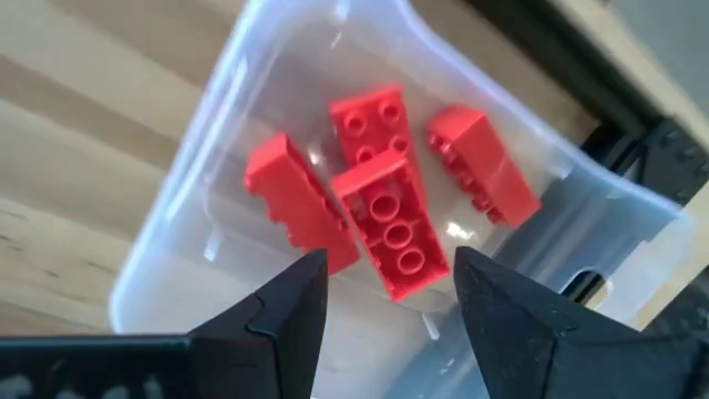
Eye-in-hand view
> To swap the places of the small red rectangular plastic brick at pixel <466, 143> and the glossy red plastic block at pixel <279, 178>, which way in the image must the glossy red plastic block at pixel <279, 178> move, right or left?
right
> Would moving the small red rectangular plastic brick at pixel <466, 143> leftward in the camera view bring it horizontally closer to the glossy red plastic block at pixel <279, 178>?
yes
